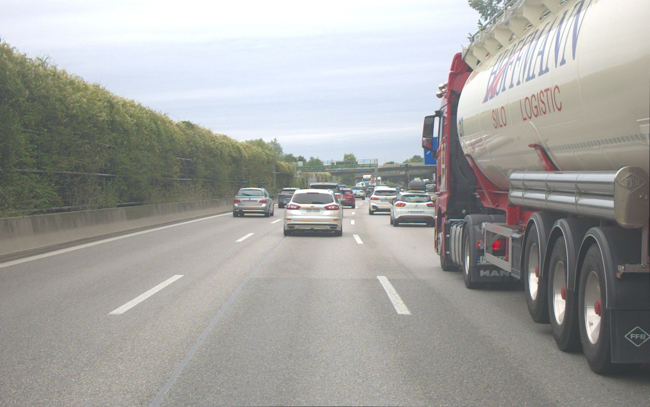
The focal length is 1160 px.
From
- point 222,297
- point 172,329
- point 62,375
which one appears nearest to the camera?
point 62,375

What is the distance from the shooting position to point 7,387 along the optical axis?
8708 mm

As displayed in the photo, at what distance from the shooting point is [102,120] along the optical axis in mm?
35032

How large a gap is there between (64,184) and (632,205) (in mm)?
23603

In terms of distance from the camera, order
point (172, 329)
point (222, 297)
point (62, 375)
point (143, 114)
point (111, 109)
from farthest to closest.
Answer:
point (143, 114), point (111, 109), point (222, 297), point (172, 329), point (62, 375)

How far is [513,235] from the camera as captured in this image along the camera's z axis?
15539 mm

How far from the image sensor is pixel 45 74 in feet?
96.8

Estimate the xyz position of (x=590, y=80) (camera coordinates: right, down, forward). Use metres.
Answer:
(2.26, -1.00, 9.81)

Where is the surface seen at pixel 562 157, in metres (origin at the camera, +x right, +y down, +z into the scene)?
(2.46, -0.42, 11.91)

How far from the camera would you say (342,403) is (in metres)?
8.32

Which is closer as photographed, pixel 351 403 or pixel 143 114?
pixel 351 403

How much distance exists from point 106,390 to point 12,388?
778mm

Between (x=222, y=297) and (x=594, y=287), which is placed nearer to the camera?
(x=594, y=287)

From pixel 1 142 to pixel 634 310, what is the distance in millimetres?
19510

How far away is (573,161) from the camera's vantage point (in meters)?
11.1

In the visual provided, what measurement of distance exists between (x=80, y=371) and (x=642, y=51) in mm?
5022

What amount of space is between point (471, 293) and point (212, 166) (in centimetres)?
4796

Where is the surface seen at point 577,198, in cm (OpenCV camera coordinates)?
(229, 0, 1043)

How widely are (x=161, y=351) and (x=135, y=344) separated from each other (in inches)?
25.5

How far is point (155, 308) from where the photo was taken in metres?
14.5

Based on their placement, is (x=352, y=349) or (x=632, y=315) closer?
(x=632, y=315)

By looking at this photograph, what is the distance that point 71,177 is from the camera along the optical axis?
1288 inches

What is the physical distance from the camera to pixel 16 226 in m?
24.7
